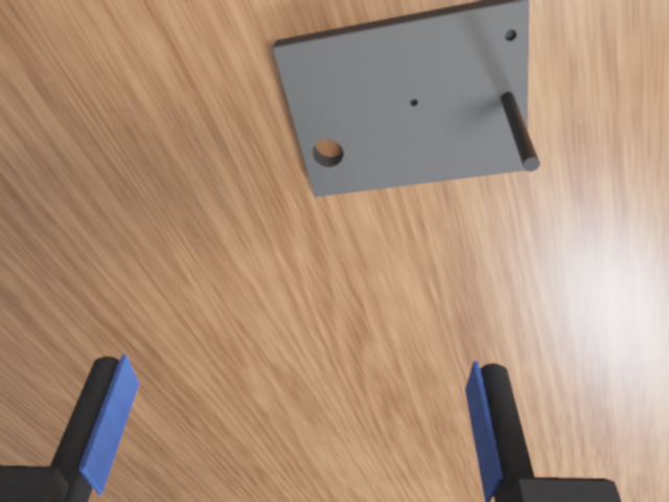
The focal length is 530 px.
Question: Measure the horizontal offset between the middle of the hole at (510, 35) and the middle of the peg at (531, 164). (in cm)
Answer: 3 cm

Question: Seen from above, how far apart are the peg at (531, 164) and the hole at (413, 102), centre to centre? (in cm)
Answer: 5 cm

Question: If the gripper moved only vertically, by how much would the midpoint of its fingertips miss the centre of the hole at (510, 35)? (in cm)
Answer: 8 cm

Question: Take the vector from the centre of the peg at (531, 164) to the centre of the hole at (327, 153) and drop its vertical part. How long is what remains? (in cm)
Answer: 10 cm

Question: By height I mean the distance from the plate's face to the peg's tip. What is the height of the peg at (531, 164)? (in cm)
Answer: 7 cm

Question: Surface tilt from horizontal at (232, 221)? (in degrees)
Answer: 0 deg

